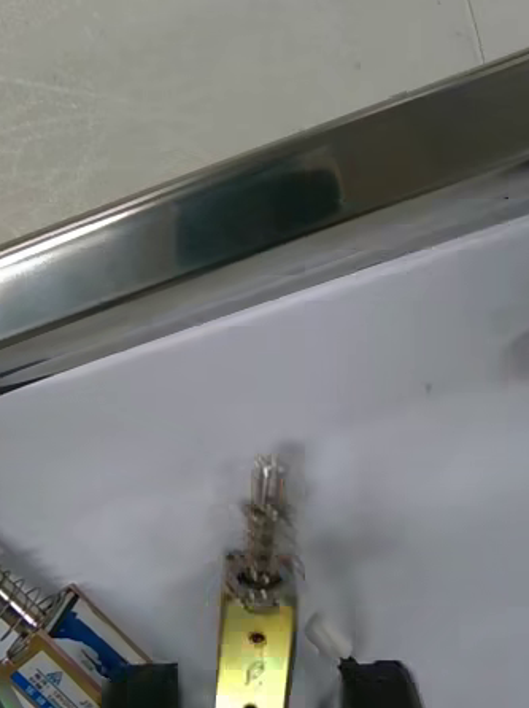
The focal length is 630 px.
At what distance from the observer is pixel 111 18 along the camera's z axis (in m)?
0.105

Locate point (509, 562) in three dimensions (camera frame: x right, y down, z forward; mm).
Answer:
(49, 42, 122)

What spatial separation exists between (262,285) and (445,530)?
0.201ft

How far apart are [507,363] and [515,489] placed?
0.025 m

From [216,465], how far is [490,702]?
79 millimetres

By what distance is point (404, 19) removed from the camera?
10.6 cm

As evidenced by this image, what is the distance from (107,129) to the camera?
10.8 cm

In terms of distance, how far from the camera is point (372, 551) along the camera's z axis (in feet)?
0.397

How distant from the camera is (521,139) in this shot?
79 mm

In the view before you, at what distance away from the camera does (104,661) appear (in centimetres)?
11.4

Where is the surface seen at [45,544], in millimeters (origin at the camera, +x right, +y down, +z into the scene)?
(-42, 37, 119)

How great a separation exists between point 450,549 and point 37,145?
0.107 meters

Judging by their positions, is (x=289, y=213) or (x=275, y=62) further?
(x=275, y=62)

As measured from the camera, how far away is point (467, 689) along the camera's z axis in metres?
0.127

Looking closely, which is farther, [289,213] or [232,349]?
[232,349]

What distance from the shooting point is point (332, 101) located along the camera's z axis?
10.8 centimetres

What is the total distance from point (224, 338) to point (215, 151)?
0.032 metres

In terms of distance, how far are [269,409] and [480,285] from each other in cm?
4.4

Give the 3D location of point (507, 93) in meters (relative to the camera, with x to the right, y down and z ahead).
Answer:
(0.030, -0.032, 0.078)

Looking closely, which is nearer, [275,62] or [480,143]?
[480,143]

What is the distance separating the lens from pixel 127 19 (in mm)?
106
